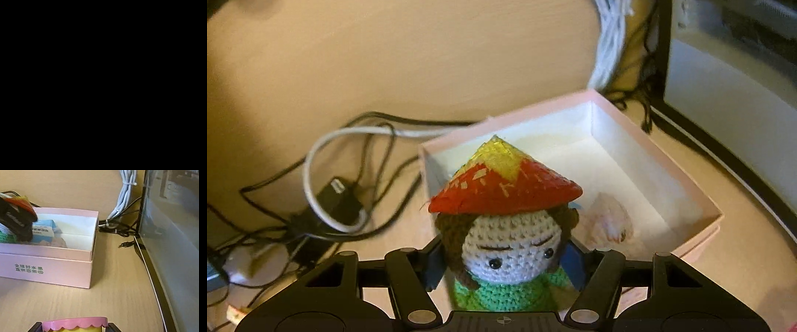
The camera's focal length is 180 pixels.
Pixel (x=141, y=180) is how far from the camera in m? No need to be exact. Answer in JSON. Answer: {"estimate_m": 0.42}
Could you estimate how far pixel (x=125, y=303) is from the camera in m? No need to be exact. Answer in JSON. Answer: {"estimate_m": 0.26}
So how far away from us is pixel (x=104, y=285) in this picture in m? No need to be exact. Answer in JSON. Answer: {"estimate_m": 0.29}
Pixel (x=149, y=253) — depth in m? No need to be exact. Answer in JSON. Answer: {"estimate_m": 0.32}
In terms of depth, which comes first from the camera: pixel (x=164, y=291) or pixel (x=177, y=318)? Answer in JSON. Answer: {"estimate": "pixel (x=177, y=318)"}
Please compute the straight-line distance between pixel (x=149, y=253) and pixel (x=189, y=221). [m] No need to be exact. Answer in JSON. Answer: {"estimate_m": 0.13}
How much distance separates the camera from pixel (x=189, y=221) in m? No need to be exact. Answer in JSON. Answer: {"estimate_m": 0.20}
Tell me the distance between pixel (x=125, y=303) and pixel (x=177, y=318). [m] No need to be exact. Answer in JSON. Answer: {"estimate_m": 0.09}
